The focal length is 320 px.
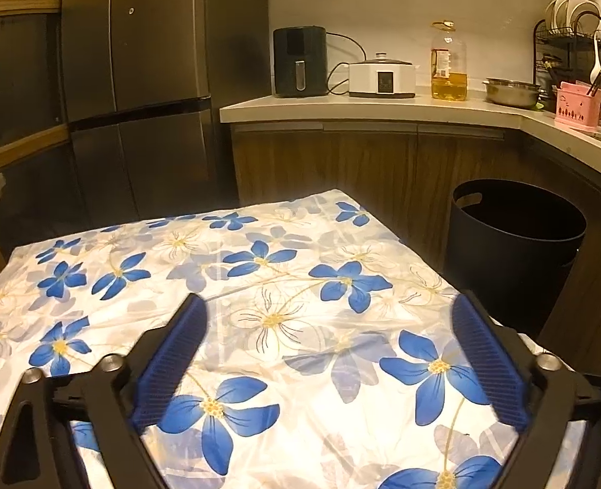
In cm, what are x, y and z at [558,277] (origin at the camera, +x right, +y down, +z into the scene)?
(33.8, 5.4, 31.8)

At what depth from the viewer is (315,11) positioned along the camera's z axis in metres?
1.174

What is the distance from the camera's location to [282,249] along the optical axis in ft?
1.521

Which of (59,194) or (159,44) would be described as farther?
(59,194)

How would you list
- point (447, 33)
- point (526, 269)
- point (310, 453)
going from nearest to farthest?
point (310, 453) < point (526, 269) < point (447, 33)

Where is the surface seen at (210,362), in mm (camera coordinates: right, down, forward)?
(-87, 113, 281)

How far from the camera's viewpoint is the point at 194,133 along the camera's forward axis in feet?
2.927

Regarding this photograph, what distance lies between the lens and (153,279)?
39.9 centimetres

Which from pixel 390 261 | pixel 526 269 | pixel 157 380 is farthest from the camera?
pixel 390 261

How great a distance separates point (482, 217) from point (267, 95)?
115.1 cm

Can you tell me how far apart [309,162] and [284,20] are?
82.1cm

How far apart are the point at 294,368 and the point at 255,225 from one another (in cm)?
31.5

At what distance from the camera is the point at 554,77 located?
0.966 metres

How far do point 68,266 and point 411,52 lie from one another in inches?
57.92

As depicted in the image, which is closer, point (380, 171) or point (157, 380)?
point (157, 380)

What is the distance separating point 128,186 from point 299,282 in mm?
965

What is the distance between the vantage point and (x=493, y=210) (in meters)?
0.496

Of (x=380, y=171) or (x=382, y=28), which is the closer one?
(x=380, y=171)

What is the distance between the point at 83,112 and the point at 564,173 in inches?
62.22

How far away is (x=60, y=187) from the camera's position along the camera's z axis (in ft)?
3.663

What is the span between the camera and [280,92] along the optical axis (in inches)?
46.49

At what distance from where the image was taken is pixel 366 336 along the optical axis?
0.304 m

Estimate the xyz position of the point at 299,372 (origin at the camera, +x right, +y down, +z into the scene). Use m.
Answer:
(-0.002, 0.117, 0.273)
